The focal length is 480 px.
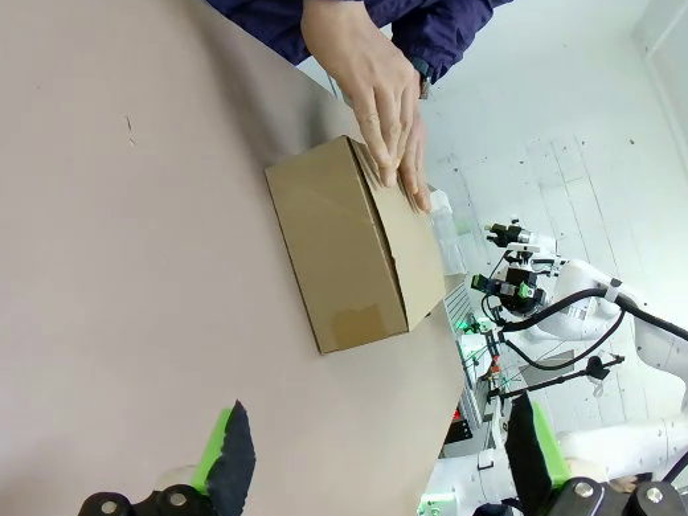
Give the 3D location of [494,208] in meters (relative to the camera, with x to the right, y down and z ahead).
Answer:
(1.074, -0.358, 3.316)

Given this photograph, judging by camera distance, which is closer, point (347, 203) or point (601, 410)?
point (347, 203)

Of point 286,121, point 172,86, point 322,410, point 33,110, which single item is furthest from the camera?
point 286,121

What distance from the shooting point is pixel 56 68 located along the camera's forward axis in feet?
0.742

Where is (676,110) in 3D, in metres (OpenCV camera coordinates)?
(2.338, -1.054, 2.700)

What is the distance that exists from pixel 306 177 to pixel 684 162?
136.92 inches

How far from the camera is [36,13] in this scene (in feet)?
0.704

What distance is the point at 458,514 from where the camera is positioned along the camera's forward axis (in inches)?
33.70

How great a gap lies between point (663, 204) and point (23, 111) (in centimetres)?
363.5

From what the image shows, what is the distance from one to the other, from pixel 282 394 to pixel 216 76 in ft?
0.922

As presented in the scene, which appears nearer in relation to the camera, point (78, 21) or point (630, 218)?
point (78, 21)

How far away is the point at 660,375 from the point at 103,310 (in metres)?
3.755

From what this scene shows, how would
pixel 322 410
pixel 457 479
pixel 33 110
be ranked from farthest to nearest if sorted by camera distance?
1. pixel 457 479
2. pixel 322 410
3. pixel 33 110

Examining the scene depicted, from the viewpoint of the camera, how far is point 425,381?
724 mm

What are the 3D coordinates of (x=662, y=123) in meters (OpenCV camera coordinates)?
(2.286, -0.981, 2.835)

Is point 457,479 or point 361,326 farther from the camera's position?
point 457,479

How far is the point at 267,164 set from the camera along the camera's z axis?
1.475 feet

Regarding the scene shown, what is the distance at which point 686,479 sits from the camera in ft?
9.470

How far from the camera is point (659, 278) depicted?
2923mm

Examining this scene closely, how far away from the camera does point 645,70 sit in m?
2.832

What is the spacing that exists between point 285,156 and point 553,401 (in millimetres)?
3376

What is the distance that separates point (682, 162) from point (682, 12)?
1.138m

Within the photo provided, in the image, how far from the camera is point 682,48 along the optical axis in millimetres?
2283
